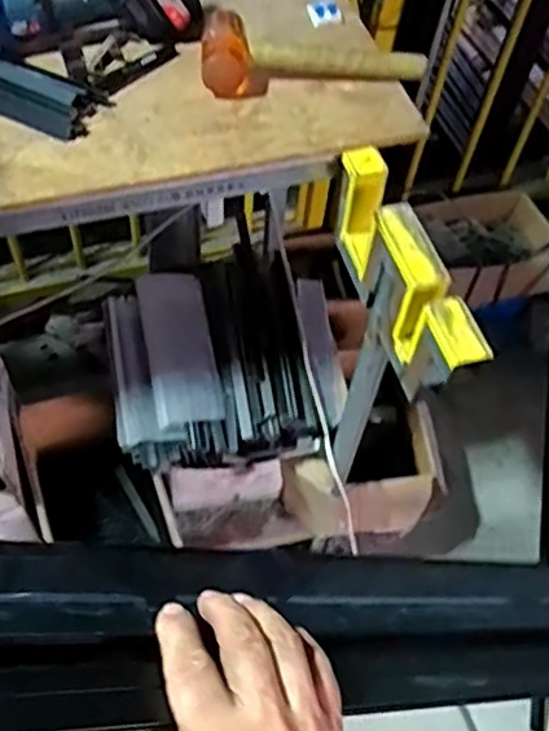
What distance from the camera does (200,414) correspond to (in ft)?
3.903

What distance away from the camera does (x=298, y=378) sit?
1255 millimetres

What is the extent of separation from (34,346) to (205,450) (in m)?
0.858

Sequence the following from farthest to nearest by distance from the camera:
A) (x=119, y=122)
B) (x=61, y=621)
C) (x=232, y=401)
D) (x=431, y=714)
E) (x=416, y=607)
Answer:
1. (x=431, y=714)
2. (x=232, y=401)
3. (x=119, y=122)
4. (x=416, y=607)
5. (x=61, y=621)

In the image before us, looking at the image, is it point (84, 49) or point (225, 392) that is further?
point (225, 392)

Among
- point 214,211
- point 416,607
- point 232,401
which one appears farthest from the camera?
point 214,211

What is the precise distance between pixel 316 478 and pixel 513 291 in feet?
2.785

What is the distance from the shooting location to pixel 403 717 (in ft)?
4.400

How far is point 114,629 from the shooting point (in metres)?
0.365

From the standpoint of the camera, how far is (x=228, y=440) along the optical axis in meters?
1.184

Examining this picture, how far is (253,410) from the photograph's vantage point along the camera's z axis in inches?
47.15

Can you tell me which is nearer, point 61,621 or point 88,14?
point 61,621

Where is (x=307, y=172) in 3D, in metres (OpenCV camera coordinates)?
(0.039, -0.245, 0.991)

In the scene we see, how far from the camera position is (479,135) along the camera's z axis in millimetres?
1937

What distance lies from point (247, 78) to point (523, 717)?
1.266m

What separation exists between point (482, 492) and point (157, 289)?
0.933 meters

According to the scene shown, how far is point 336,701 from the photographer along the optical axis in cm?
36.4

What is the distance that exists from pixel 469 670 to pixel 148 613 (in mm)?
216

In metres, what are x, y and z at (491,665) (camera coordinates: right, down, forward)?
(0.142, 0.198, 0.478)

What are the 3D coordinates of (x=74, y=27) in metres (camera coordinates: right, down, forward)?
(-0.273, -0.452, 1.025)

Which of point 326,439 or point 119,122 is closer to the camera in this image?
point 119,122

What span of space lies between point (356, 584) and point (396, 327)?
46.5 cm

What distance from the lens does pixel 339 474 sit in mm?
1259
